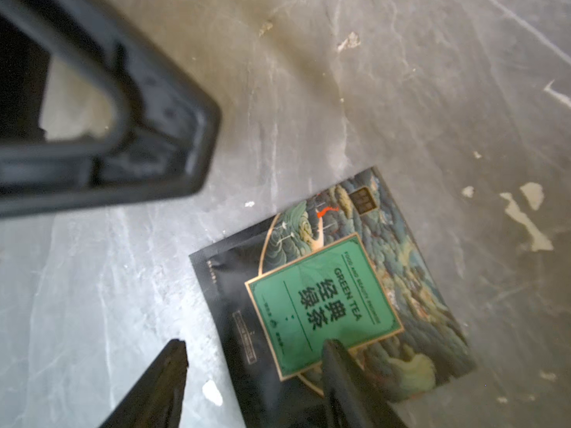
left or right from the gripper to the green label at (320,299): Right.
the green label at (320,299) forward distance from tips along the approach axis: 2.1 centimetres.
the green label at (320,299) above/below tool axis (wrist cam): 0.4 centimetres up.
